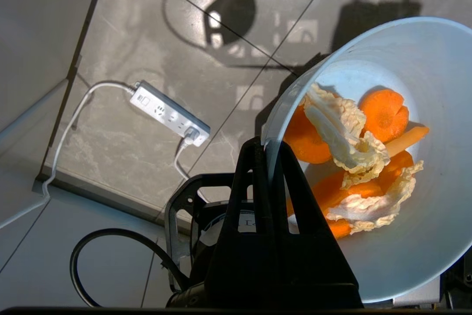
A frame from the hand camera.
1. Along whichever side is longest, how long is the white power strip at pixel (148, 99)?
21.0 centimeters
